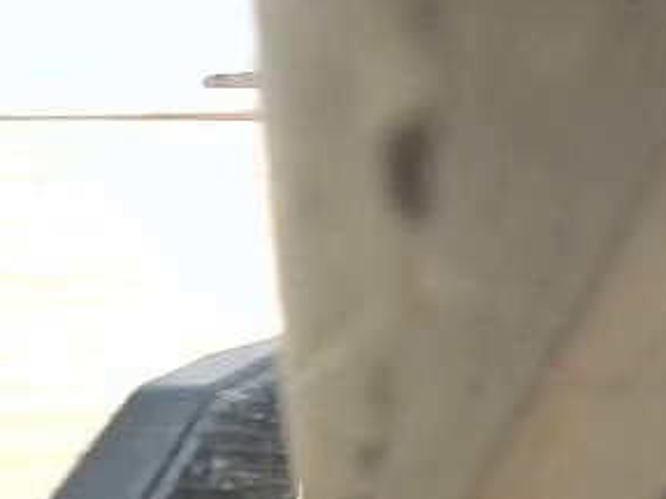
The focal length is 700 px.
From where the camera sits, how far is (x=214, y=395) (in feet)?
0.241

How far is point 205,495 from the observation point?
6.8 cm

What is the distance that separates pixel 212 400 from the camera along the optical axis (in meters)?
0.072

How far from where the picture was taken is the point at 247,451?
0.077 metres

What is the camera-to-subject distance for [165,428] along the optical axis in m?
0.070

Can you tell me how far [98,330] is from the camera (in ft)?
0.426

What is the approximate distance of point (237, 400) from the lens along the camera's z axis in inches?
2.93
